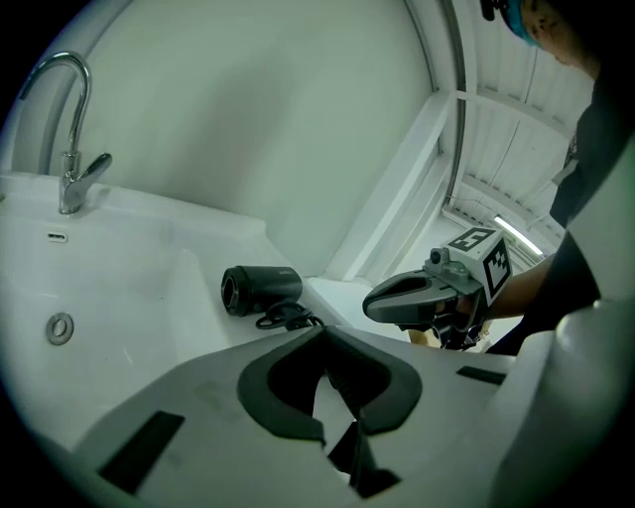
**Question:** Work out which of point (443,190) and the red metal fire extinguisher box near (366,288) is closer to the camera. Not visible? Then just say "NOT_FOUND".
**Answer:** NOT_FOUND

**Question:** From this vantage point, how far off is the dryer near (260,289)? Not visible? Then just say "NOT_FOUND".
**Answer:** I'd estimate 18.7 centimetres.

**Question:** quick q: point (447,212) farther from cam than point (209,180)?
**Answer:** yes

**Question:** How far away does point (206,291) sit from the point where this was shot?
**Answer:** The camera is 20.2 centimetres from point (206,291).

